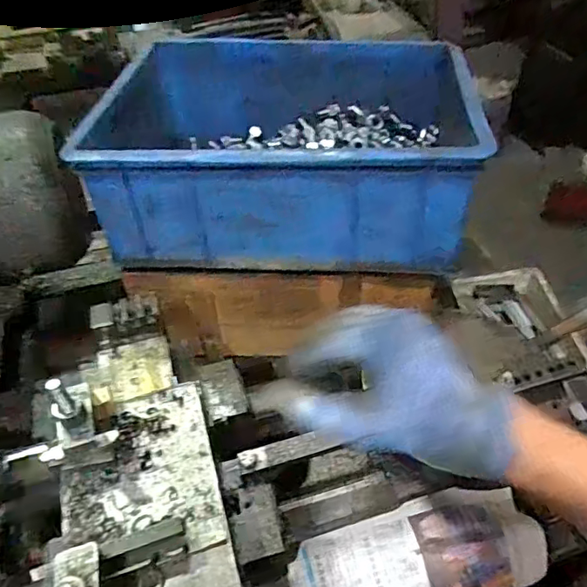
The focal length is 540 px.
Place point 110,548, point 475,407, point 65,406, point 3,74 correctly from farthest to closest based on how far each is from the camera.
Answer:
point 3,74 → point 65,406 → point 110,548 → point 475,407

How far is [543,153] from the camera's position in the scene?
6.859ft

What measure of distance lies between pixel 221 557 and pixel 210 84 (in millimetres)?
594

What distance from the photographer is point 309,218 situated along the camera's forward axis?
21.21 inches

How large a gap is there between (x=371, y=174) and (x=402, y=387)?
0.26 meters

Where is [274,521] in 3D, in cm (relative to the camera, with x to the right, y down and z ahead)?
(-1.5, 18.4, 43.5)

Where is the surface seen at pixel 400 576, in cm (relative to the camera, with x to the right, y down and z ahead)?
(9.9, 26.3, 50.1)

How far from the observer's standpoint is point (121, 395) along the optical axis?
0.50 meters

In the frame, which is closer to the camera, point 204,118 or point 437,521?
point 437,521

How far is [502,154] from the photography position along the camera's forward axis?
7.644ft

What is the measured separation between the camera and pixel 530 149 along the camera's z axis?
2193mm

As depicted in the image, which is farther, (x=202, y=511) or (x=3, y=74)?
(x=3, y=74)

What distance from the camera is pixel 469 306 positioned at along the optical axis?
728mm

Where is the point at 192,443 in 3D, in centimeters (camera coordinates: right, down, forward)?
(-8.0, 11.8, 42.3)

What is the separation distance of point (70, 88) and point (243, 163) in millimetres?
794

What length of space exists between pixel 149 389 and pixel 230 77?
444 mm

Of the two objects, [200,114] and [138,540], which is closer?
[138,540]

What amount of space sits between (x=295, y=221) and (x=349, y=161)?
0.284 ft

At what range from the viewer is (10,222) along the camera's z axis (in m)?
0.59

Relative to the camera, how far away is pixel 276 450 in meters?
0.47

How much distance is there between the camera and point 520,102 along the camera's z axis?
92.63 inches

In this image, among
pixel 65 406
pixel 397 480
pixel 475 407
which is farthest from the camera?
pixel 397 480

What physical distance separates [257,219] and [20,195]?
0.26m
